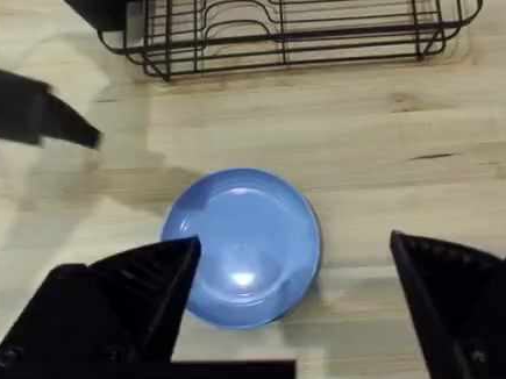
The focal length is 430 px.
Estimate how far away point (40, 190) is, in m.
0.518
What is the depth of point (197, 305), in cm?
47.2
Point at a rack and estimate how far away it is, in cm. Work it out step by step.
Location: (205, 35)
Edge pixels: (100, 40), (449, 40)
Apparent size = 449 - 100 = 349 px
Physical size ≈ 44.4 cm
Distance = focal length * physical size / apparent size = 430 * 44.4 / 349 = 54.7 cm
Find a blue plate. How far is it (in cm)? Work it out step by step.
Location: (249, 215)
Edge pixels: (216, 172), (273, 318)
Apparent size = sqrt((273 - 216)^2 + (318 - 172)^2) = 157 px
Physical size ≈ 17.6 cm
Distance = focal length * physical size / apparent size = 430 * 17.6 / 157 = 48.2 cm
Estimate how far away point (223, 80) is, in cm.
53.5
